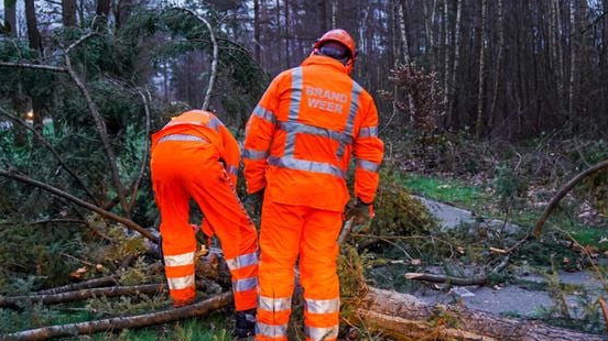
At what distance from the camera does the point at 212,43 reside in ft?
19.7

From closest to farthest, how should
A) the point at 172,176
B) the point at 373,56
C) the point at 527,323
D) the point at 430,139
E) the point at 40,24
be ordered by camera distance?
1. the point at 527,323
2. the point at 172,176
3. the point at 40,24
4. the point at 430,139
5. the point at 373,56

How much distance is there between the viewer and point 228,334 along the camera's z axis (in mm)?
3778

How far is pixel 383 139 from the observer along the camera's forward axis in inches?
549

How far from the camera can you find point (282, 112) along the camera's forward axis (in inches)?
136

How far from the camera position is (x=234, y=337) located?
151 inches

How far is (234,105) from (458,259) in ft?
9.35

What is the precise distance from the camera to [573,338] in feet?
9.86

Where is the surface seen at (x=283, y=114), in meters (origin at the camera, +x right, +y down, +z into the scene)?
(-0.12, -0.33, 3.44)

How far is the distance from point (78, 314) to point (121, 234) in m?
1.16

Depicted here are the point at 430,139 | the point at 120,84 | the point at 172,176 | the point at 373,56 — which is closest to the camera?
the point at 172,176

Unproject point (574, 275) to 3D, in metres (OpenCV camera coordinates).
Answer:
(2.54, 0.99, 5.45)

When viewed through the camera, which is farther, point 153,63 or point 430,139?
point 430,139

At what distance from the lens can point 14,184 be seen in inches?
206

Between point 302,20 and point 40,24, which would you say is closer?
point 40,24

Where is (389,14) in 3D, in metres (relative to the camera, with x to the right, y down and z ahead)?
(3.48, -6.37, 23.88)

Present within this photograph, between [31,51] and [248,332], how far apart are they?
3865mm

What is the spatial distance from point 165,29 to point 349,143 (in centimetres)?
354

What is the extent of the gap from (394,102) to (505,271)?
4.91 m

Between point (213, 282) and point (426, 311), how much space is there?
171 centimetres

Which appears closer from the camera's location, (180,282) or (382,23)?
(180,282)

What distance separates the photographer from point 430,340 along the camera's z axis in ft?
11.2

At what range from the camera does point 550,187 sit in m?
8.50
